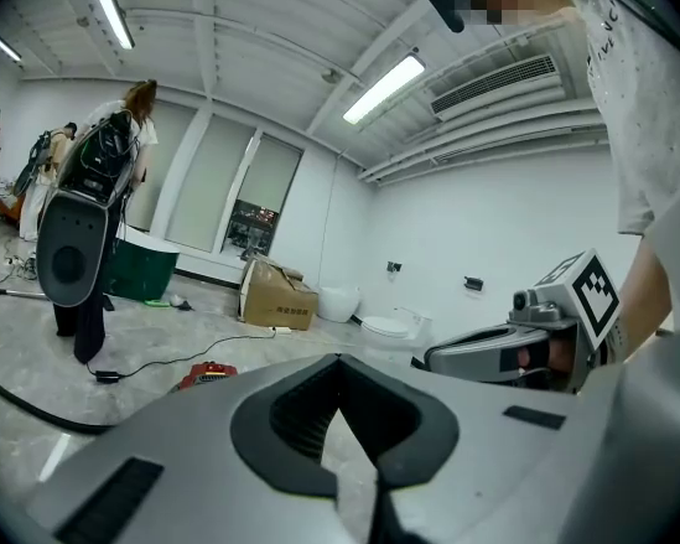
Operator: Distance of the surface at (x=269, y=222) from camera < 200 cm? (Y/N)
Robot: N.
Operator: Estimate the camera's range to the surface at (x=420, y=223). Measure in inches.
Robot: 94.3 in.
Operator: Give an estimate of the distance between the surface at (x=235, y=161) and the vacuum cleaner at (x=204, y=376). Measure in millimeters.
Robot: 3130 mm.
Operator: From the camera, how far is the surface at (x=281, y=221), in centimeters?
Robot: 287.7 cm.
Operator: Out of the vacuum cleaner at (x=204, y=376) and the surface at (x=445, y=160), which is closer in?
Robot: The vacuum cleaner at (x=204, y=376).
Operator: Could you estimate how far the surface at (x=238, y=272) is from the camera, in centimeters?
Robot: 269.8 cm.
